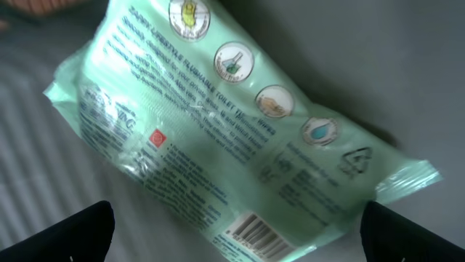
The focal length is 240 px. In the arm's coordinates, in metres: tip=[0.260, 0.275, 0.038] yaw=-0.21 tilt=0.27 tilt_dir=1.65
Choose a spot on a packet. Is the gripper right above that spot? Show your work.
Packet: at (171, 94)
Spot straight below the gripper: (230, 215)
Offset right in the image ≈ -0.020 m
Offset up in the image ≈ 0.048 m
Image right, in the arm's axes = (cos(yaw), sin(yaw)) = (cos(-0.21), sin(-0.21)) = (0.978, -0.208)
Image up, in the arm's axes = (-sin(yaw), cos(yaw)) = (0.208, 0.978)
Move = offset right × image right + offset up × image up = -0.020 × (0.978, -0.208) + 0.048 × (0.208, 0.978) = (-0.010, 0.051) m
New position = tip + move = (0.260, 0.275) + (-0.010, 0.051) = (0.250, 0.326) m
Distance to move = √((-0.010)² + 0.051²) = 0.052 m
Lined up (within 0.02 m)? 0.052 ≥ 0.02, so no
